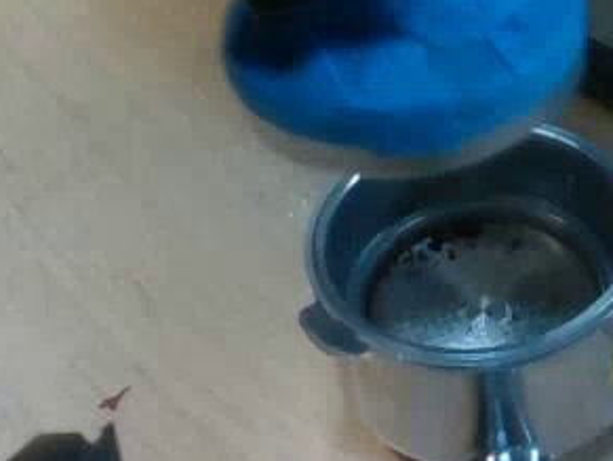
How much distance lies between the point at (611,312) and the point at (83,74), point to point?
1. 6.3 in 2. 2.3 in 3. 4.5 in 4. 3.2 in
1
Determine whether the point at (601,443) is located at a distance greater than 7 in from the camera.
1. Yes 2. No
1
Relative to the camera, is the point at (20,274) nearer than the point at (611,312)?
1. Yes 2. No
2
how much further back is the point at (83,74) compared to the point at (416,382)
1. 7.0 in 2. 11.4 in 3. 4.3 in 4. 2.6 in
3
